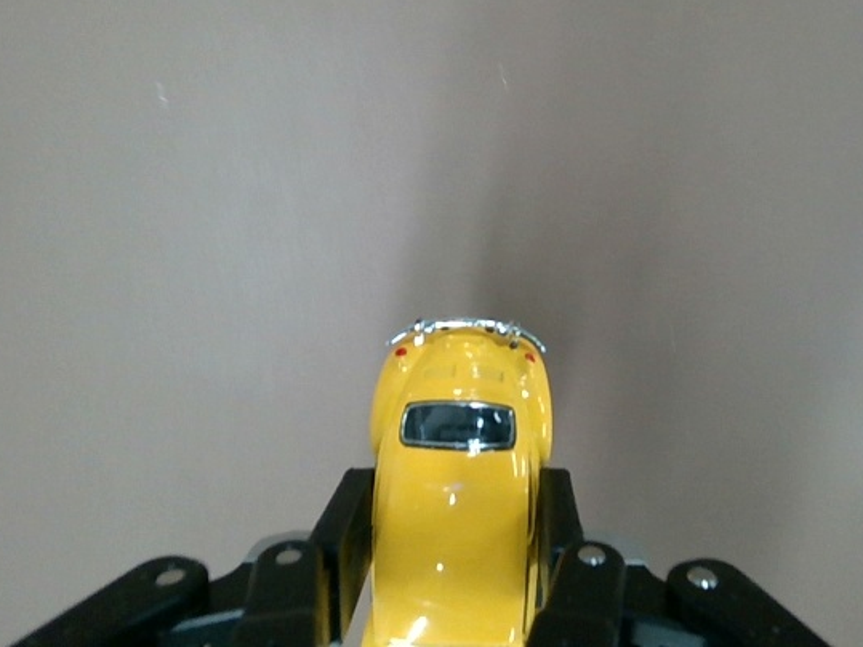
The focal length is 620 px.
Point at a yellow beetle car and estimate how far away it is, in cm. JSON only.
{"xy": [460, 426], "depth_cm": 14.0}
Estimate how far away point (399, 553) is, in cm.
13.4
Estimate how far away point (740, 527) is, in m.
0.386
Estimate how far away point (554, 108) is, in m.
0.343
